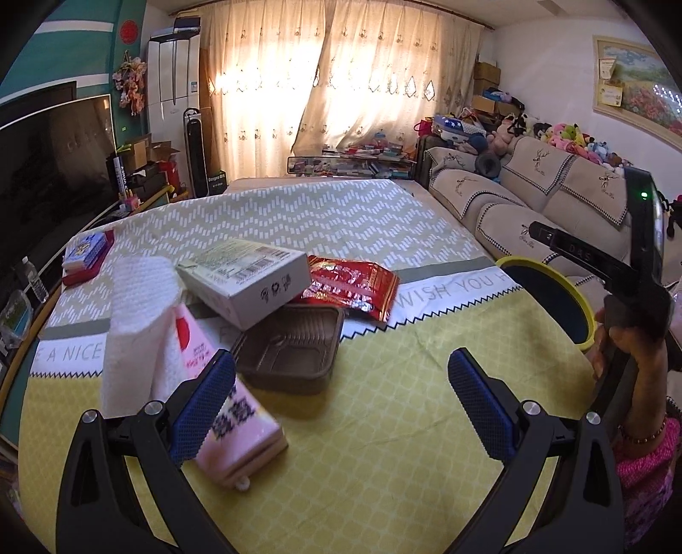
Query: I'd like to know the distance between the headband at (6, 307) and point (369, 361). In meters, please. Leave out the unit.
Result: Not in this picture.
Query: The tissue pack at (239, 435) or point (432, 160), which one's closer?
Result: tissue pack at (239, 435)
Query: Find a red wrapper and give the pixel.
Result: (354, 286)
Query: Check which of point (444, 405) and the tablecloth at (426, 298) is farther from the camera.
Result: tablecloth at (426, 298)
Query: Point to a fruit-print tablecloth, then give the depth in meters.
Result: No fruit-print tablecloth in this image.
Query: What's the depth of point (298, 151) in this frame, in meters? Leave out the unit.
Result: 2.614
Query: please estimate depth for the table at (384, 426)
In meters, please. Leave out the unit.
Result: 0.154
